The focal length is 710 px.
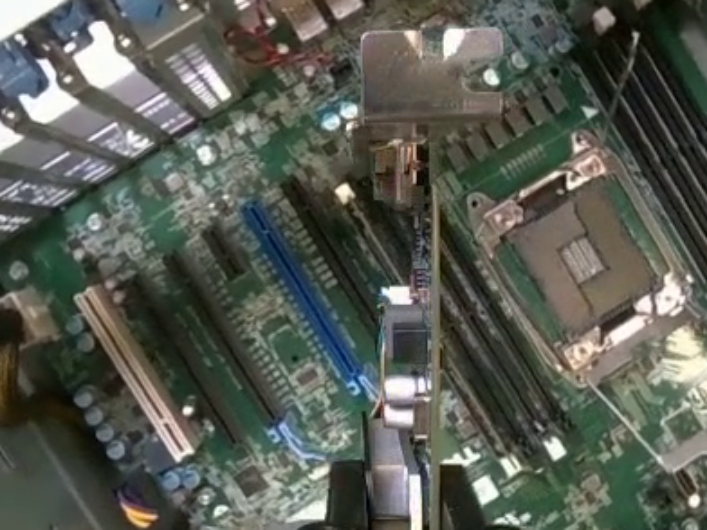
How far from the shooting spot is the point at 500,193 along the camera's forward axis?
1.056ft

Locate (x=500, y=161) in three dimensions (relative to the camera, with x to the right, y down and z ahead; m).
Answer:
(0.066, -0.047, 0.321)

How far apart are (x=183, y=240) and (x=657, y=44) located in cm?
23.1

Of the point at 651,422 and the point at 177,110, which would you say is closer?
the point at 177,110

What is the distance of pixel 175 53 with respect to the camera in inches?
8.75

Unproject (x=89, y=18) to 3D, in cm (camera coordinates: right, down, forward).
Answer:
(-7.7, -7.2, 20.6)

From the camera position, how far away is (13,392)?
257mm

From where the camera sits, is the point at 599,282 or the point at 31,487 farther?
the point at 599,282

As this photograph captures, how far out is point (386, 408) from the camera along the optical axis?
148mm

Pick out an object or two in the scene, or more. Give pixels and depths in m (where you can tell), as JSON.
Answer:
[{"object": "gpu", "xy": [417, 348], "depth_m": 0.148}, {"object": "silver bracket", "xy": [431, 69]}, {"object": "motherboard", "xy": [222, 186], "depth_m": 0.320}, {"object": "processor socket", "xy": [585, 256], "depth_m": 0.322}]

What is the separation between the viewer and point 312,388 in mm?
321

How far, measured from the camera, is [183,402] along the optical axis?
32.0 centimetres

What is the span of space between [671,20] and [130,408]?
0.302 meters

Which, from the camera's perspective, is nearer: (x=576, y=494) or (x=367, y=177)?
(x=367, y=177)

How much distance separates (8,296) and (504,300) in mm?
215

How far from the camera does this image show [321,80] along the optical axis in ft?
1.046

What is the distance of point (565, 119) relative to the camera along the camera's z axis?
321 mm

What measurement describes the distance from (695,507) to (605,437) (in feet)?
0.165
